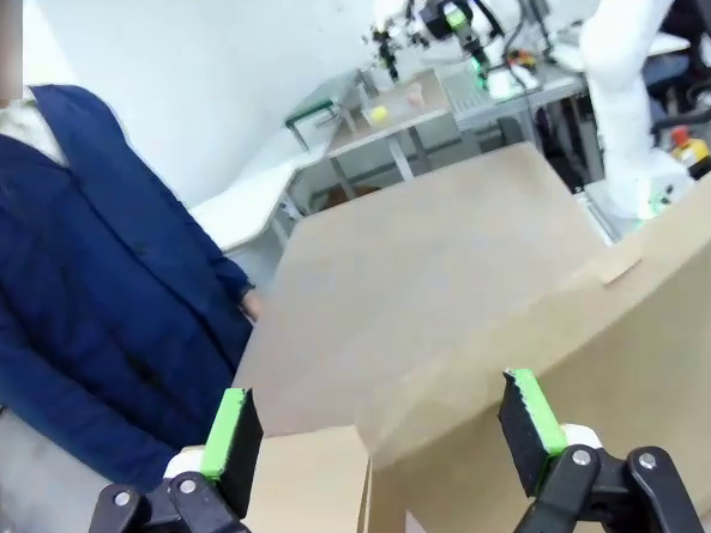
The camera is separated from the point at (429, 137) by 3263 mm.
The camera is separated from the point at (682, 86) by 1676 mm.
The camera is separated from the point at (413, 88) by 2462 mm.
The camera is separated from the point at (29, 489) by 1854 mm.
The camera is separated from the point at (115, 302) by 535 mm.
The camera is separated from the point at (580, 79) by 1611 mm.
